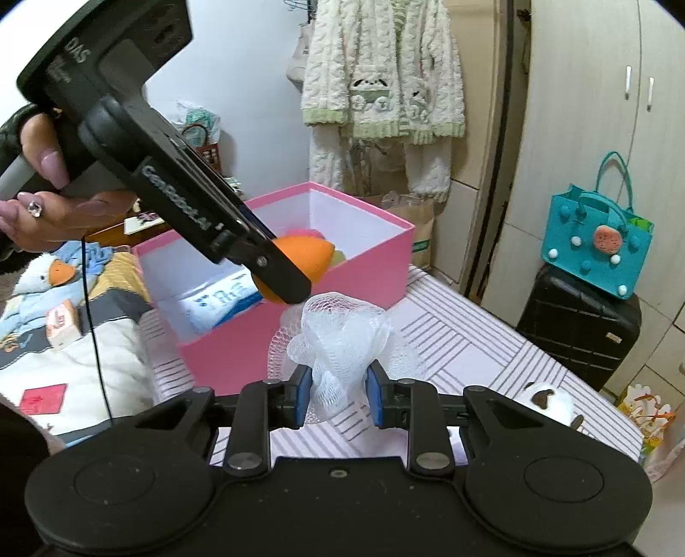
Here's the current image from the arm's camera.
Question: So how far is the spot at pixel (x=181, y=304) from the spot at pixel (x=156, y=376)? [cm] Return JSON.
Answer: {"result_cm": 11.9}

Question: distance the spot at pixel (x=274, y=151) and the spot at pixel (x=604, y=226)
[cm] Return JSON.
Answer: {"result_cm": 138.8}

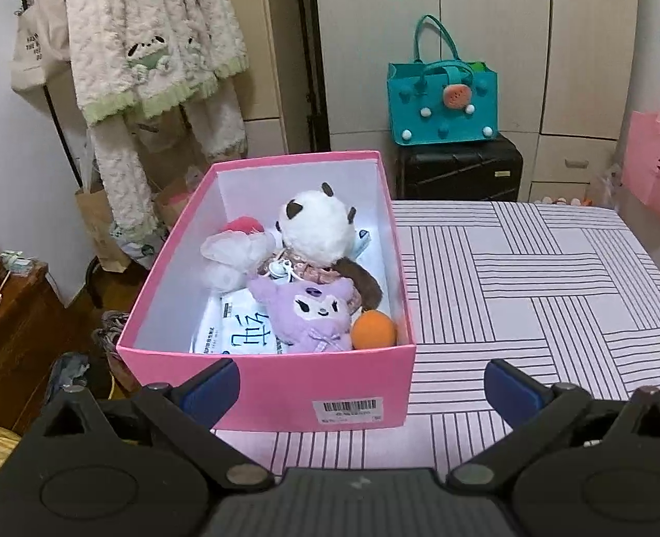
Question: So how far is the spot at pixel (x=468, y=23) from the spot at pixel (x=454, y=420)? [cm] Return JSON.
Answer: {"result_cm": 109.0}

Question: distance the spot at pixel (x=142, y=279) and the spot at pixel (x=66, y=220)
[cm] Return JSON.
Answer: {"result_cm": 43.2}

